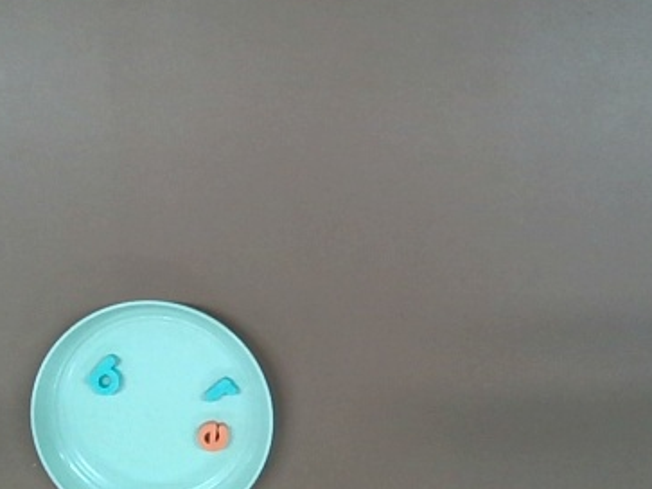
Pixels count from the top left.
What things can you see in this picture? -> There is a pale turquoise plate holding two small blue pieces and one orange piece, all on a plain brownish-grey surface.
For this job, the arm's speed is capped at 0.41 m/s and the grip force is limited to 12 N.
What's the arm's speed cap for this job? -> 0.41 m/s
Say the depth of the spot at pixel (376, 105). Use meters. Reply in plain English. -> It's roughly 0.560 m from the lens.
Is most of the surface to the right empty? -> Yes, the right side of the surface is bare.
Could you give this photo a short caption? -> Small colorful shapes on a round dish
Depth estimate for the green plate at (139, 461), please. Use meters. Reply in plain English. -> Depth: 0.576 m.
